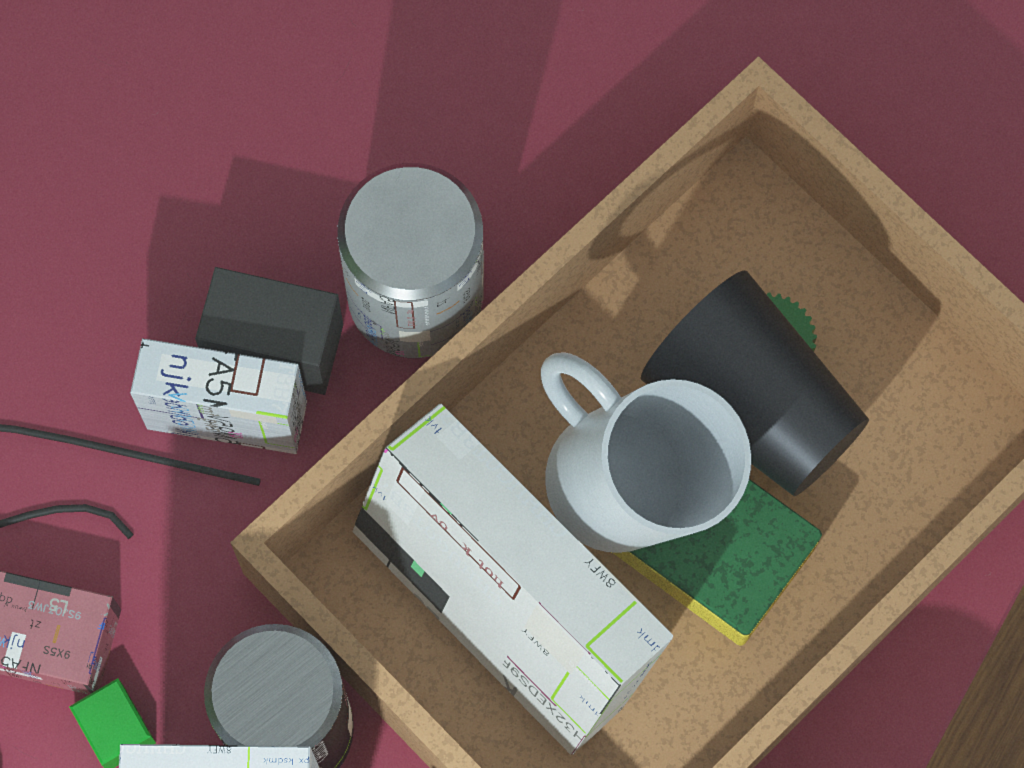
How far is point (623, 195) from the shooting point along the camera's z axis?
1391 millimetres

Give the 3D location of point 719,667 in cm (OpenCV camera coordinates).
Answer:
(10.9, 14.9, 139.5)

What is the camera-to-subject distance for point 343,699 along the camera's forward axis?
1.285 meters

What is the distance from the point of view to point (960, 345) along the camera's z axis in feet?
4.742

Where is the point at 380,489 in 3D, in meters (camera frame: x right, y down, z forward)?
(-0.067, 0.053, 1.348)

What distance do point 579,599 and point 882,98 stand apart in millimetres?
368

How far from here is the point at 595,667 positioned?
4.241 feet

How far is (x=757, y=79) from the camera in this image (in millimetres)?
1410

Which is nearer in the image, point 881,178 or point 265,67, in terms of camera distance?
point 881,178

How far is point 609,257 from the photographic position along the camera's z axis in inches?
56.96

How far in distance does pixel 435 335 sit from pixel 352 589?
0.141 metres

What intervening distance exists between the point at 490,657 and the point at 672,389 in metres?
0.184

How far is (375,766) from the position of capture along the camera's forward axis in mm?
1382

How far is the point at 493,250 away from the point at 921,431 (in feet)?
0.828

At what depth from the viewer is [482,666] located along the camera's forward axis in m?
1.394

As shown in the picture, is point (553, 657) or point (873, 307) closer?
point (553, 657)
